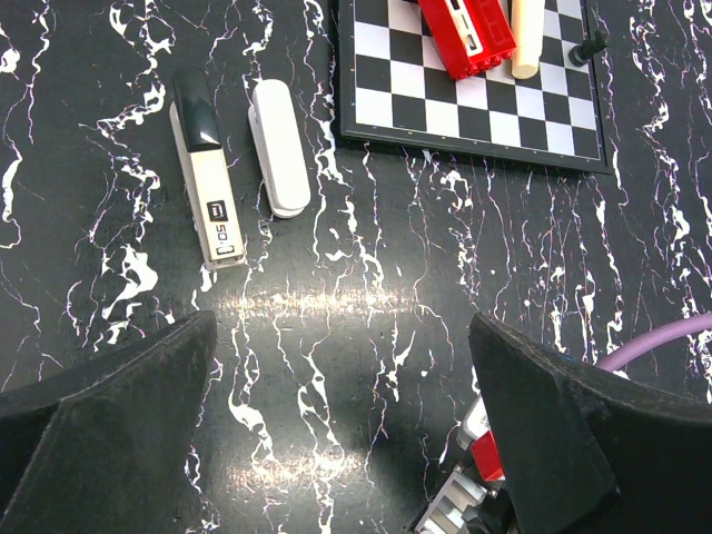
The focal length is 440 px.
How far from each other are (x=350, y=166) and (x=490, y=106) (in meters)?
0.163

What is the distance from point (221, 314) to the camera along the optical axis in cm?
35.1

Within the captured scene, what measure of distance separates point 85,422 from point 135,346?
33mm

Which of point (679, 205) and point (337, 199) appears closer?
point (337, 199)

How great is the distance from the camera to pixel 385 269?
0.401 meters

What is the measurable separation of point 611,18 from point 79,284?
0.683 metres

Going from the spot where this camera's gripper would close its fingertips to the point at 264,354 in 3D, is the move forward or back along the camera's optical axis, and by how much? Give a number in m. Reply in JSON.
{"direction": "forward", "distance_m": 0.206}

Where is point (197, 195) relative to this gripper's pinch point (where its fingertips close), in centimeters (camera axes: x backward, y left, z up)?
(-17.4, 11.0, 7.4)

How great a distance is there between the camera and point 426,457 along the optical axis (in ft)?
1.251

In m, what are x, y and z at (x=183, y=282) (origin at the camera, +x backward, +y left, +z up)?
(-0.347, 0.131, -0.009)

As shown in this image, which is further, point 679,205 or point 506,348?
point 679,205

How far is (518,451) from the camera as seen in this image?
0.352 feet

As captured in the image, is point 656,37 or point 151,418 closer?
point 151,418

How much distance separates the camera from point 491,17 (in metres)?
0.435

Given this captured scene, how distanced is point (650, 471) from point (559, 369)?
0.033 meters

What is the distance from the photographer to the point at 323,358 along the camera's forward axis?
1.213 feet

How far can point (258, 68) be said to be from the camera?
1.310 feet

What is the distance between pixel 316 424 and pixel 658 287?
0.425 m

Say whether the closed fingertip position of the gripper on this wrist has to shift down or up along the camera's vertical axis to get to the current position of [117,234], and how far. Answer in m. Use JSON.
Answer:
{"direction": "up", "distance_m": 0.047}

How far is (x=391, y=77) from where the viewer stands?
415mm

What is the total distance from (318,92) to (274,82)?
0.076 metres

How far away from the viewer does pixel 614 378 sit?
87 millimetres

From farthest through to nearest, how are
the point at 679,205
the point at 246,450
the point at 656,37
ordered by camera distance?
the point at 656,37
the point at 679,205
the point at 246,450

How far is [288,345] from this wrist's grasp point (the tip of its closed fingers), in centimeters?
22.3

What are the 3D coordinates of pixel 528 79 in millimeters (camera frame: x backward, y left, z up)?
(-467, -196, 207)

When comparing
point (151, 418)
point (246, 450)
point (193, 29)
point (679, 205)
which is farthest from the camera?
point (679, 205)

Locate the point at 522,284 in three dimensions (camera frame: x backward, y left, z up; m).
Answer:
(-0.444, -0.178, -0.014)
